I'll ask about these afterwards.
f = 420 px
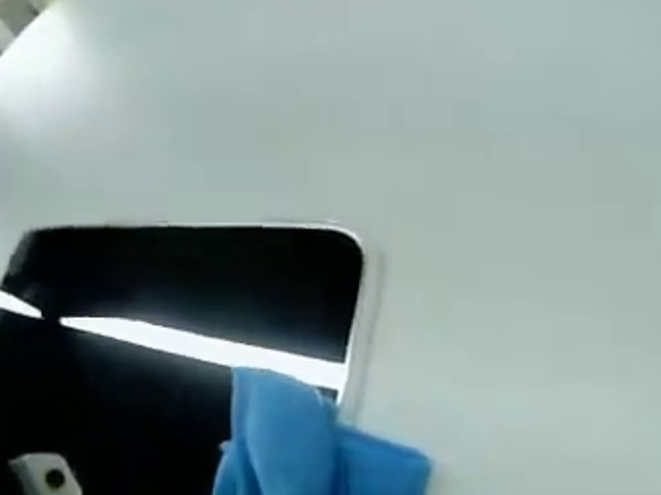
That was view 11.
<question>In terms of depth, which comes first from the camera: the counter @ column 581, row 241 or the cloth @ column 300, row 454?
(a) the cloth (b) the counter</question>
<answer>a</answer>
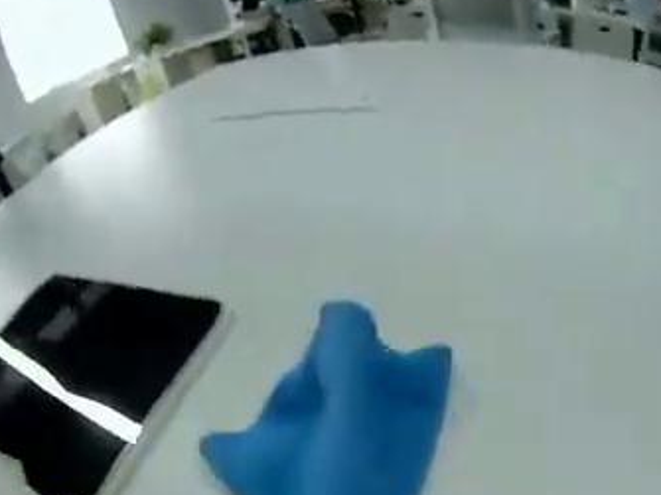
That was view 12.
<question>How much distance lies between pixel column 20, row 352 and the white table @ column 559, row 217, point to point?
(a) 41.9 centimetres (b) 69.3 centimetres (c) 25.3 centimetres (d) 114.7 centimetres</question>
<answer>a</answer>
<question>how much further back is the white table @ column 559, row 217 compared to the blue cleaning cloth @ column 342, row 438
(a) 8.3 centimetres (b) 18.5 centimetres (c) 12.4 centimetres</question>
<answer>c</answer>
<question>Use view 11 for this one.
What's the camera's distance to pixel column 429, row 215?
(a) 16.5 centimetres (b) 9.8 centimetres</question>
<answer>a</answer>
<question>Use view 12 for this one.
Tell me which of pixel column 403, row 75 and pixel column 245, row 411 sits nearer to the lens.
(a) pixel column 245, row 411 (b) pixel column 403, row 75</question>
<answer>a</answer>
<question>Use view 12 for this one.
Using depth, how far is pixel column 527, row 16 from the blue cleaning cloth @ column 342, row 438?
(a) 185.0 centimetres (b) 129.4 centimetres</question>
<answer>a</answer>
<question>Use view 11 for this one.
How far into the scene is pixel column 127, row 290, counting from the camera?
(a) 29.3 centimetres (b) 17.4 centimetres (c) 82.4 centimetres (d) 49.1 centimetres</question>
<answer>b</answer>
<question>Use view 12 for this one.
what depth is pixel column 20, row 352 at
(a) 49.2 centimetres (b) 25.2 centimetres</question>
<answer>b</answer>
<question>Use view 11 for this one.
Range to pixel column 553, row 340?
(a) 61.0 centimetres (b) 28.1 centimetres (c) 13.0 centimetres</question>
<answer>c</answer>
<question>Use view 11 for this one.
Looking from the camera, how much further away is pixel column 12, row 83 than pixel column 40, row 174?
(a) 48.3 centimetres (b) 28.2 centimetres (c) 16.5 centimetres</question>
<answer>c</answer>
